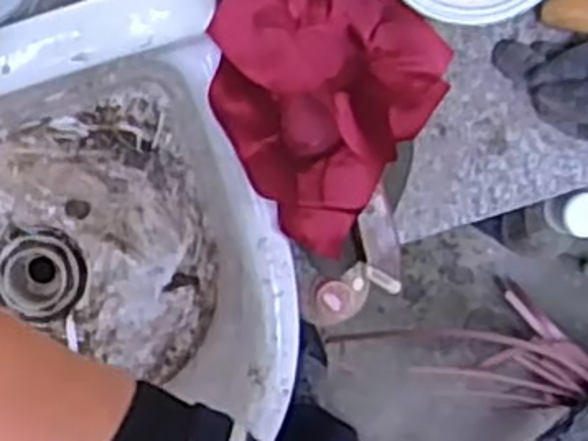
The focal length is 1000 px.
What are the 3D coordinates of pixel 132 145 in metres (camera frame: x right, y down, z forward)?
(-0.155, -0.072, 0.945)

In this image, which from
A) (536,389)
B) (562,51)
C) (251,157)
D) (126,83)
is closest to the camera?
(251,157)

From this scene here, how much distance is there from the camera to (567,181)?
0.83 m

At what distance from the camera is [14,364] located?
29.5 cm

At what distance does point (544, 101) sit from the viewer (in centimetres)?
79.1

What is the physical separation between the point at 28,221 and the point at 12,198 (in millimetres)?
28

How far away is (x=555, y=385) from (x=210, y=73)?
26.05 inches

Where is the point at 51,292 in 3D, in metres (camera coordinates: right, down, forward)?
(-0.241, 0.072, 0.974)

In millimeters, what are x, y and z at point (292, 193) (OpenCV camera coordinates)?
(-2, -20, 723)

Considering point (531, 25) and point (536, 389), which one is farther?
point (536, 389)

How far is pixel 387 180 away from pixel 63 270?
35.9cm

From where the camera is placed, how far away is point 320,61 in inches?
29.10

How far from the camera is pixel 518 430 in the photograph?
127.6 cm

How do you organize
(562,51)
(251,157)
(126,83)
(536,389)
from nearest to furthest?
(251,157) < (562,51) < (126,83) < (536,389)

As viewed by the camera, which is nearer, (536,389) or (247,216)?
(247,216)

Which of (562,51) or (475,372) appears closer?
(562,51)

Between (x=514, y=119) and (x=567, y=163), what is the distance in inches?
2.24

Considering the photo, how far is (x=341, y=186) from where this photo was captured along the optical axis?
2.467 ft

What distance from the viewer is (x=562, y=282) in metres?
1.26

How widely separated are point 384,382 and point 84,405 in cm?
95.9

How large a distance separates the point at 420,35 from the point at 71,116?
0.34 m

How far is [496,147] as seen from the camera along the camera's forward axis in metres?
0.82

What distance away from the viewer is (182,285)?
97.6 cm
